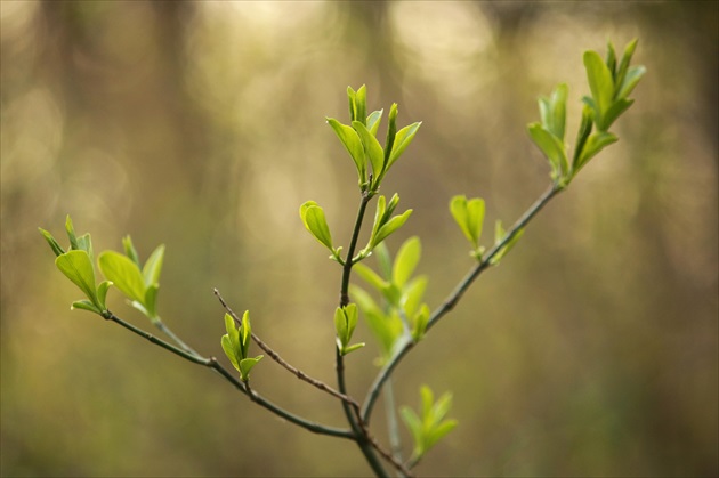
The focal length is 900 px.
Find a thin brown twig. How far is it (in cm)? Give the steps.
Location: (287, 364)
Edges: (215, 294), (358, 415)
Size in pixels = √((358 - 215)² + (415 - 294)²) = 187 px
Actual size ≈ 5.0 cm
Distance from the camera = focal length · actual size / size in pixels = 900 · 5.0 / 187 = 24.1 cm
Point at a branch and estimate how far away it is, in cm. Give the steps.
Location: (232, 379)
Edges: (104, 313), (353, 438)
Size in pixels = √((353 - 104)² + (438 - 313)²) = 279 px
Actual size ≈ 7.6 cm
Distance from the camera = focal length · actual size / size in pixels = 900 · 7.6 / 279 = 24.5 cm
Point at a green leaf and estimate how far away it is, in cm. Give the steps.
Location: (390, 136)
Edges: (380, 179), (395, 103)
Size in pixels = √((395 - 380)² + (179 - 103)²) = 77 px
Actual size ≈ 2.0 cm
Distance from the camera = focal length · actual size / size in pixels = 900 · 2.0 / 77 = 23.4 cm
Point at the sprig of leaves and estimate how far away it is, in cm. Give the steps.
Location: (592, 112)
Edges: (551, 177), (636, 40)
Size in pixels = √((636 - 551)² + (177 - 40)²) = 161 px
Actual size ≈ 4.9 cm
Distance from the camera = focal length · actual size / size in pixels = 900 · 4.9 / 161 = 27.4 cm
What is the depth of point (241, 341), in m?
0.243
